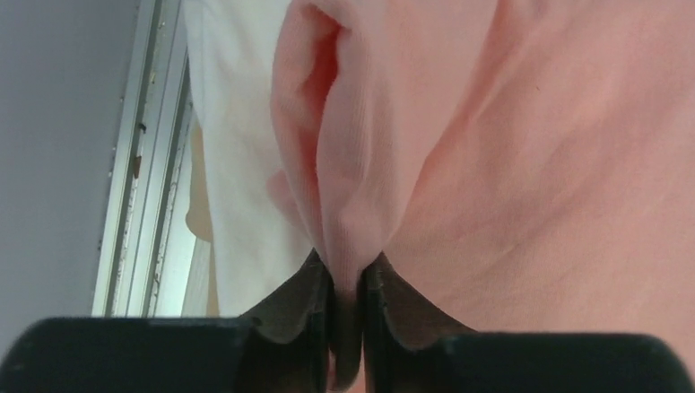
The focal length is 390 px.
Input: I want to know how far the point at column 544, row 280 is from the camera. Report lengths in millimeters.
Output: 166 mm, roughly.
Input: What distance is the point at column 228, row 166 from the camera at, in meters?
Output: Depth: 0.164 m.
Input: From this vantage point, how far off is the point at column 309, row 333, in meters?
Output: The camera is 0.070 m from the point at column 309, row 333.
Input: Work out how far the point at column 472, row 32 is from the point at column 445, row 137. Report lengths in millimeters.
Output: It comes to 41 mm.
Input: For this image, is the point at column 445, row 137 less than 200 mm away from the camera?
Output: Yep
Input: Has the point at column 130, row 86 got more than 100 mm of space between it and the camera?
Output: Yep
